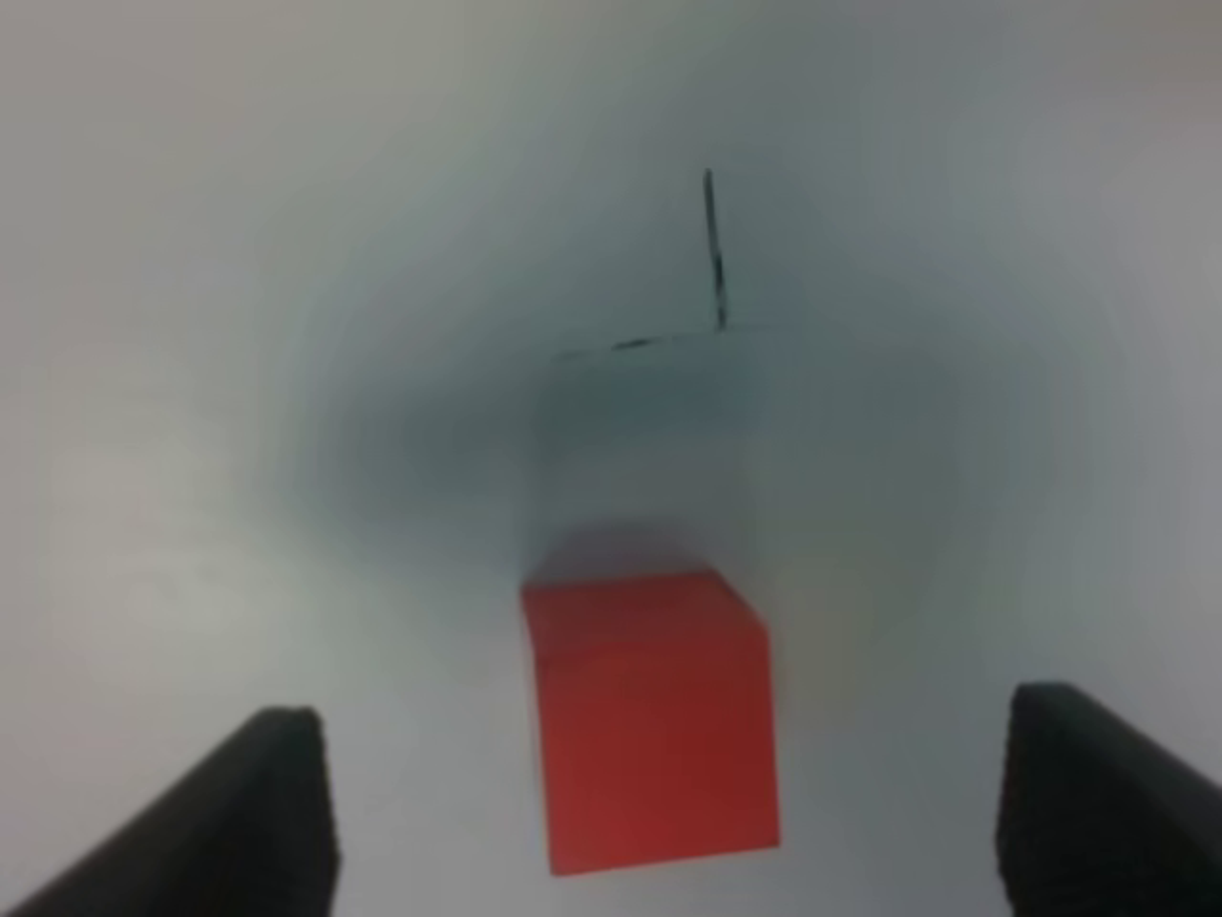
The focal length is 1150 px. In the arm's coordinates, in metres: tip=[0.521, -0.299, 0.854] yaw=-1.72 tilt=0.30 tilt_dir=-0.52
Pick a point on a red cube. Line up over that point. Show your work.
Red cube: at (655, 715)
Going straight down, the gripper lands at: (568, 557)
Offset right in the image ~ 0.011 m
Offset up in the image ~ -0.020 m
Image right, in the arm's axes = (cos(yaw), sin(yaw)) = (cos(-1.72), sin(-1.72)) = (-0.149, -0.989)
Image up, in the arm's axes = (-sin(yaw), cos(yaw)) = (0.989, -0.149)
Move = offset right * image right + offset up * image up = 0.011 * (-0.149, -0.989) + (-0.020) * (0.989, -0.149) = (-0.021, -0.008) m
Target = tip + move = (0.521, -0.299) + (-0.021, -0.008) = (0.500, -0.307) m
Length of the move = sqrt((-0.021)**2 + (-0.008)**2) = 0.022 m
Lined up before moving (within 0.02 m)? 0.022 >= 0.02, so no
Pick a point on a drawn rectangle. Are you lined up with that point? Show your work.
Drawn rectangle: at (715, 316)
Going straight down, the gripper lands at: (568, 557)
Offset right in the image ~ 0.029 m
Offset up in the image ~ 0.048 m
Image right, in the arm's axes = (cos(yaw), sin(yaw)) = (cos(-1.72), sin(-1.72)) = (-0.149, -0.989)
Image up, in the arm's axes = (-sin(yaw), cos(yaw)) = (0.989, -0.149)
Move = offset right * image right + offset up * image up = 0.029 * (-0.149, -0.989) + 0.048 * (0.989, -0.149) = (0.043, -0.036) m
Target = tip + move = (0.521, -0.299) + (0.043, -0.036) = (0.564, -0.335) m
Length of the move = sqrt(0.043**2 + (-0.036)**2) = 0.056 m
Lined up (within 0.02 m)? 0.056 >= 0.02, so no
